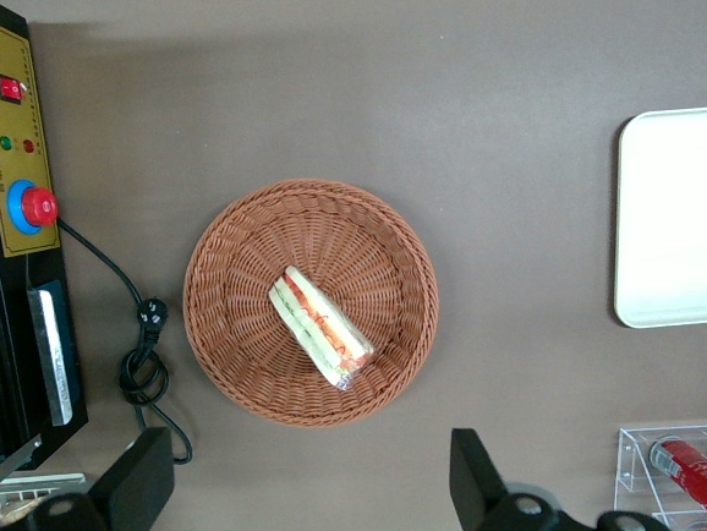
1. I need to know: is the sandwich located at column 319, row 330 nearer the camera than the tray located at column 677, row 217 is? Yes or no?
Yes.
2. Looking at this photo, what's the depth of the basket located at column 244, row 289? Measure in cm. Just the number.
58
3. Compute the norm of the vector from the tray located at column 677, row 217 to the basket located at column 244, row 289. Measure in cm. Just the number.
54
